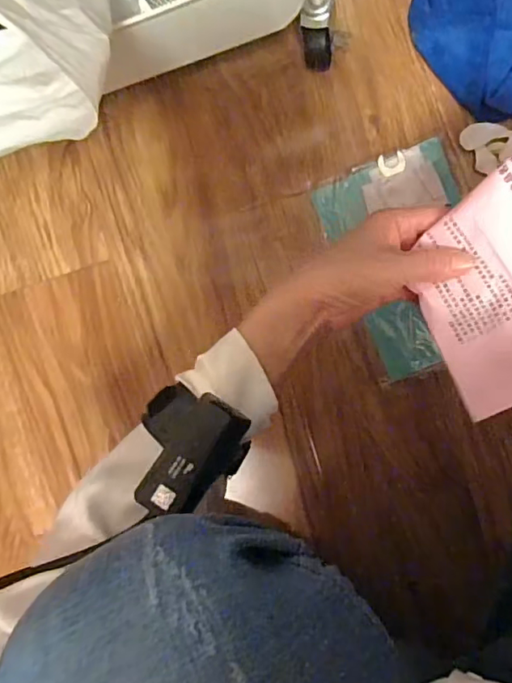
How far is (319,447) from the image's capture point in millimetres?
533

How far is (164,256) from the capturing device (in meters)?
0.55

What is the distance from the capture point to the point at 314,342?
1.687ft

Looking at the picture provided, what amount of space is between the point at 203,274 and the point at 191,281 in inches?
0.59

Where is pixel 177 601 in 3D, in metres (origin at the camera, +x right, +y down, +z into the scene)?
(-0.022, 0.079, 0.164)

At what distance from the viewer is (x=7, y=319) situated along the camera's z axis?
1.964 feet

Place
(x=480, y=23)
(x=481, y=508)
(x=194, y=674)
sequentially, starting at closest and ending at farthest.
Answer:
(x=194, y=674), (x=480, y=23), (x=481, y=508)

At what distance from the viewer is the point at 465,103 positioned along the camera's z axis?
0.45 m

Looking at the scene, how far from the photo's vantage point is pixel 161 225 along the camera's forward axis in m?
0.55

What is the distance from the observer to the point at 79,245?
57.3 centimetres

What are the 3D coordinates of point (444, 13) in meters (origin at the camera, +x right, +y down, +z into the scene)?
(0.182, -0.316, 0.435)

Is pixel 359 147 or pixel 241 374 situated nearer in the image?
pixel 241 374

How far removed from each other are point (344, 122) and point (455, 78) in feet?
0.38

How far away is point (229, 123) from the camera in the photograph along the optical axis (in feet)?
1.69

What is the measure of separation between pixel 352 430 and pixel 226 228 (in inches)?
9.90

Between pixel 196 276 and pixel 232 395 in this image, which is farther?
pixel 196 276

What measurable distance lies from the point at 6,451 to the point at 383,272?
1.566 ft

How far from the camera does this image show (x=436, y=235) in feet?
1.06

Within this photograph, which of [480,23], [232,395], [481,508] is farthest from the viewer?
[481,508]

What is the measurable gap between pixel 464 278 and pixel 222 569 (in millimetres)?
239

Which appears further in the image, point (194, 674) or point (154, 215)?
point (154, 215)

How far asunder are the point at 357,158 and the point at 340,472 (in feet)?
1.08

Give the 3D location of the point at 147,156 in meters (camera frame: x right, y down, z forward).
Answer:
(-0.108, -0.197, 0.543)
